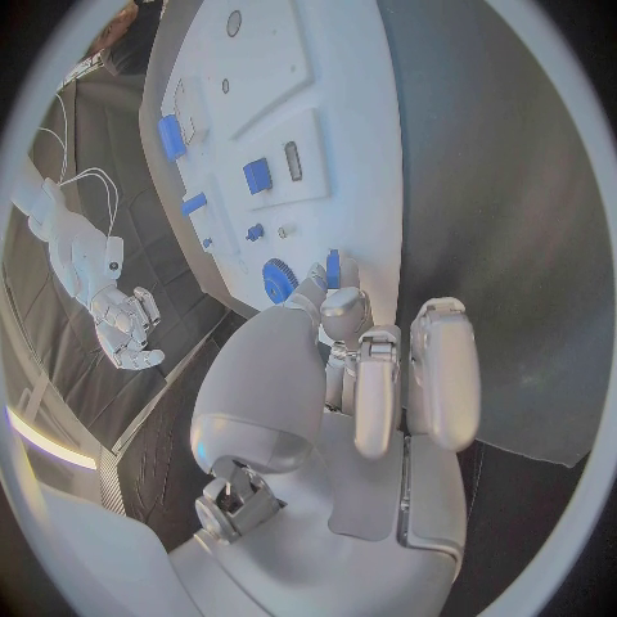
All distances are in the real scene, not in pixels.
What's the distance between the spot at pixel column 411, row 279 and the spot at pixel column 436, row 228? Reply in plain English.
The distance of the spot at pixel column 411, row 279 from the spot at pixel column 436, row 228 is about 41 mm.
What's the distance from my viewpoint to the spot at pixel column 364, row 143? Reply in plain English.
Along the camera's viewing axis, the spot at pixel column 364, row 143 is 87 mm out.
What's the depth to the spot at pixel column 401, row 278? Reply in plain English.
The spot at pixel column 401, row 278 is at a depth of 132 mm.
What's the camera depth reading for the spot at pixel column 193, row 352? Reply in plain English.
Seen from the camera, the spot at pixel column 193, row 352 lies at a depth of 1119 mm.
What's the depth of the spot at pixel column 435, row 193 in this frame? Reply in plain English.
The spot at pixel column 435, row 193 has a depth from the camera of 83 mm.
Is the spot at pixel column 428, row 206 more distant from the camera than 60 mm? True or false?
true
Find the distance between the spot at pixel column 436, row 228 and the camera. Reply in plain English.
Looking through the camera, the spot at pixel column 436, row 228 is about 94 mm away.
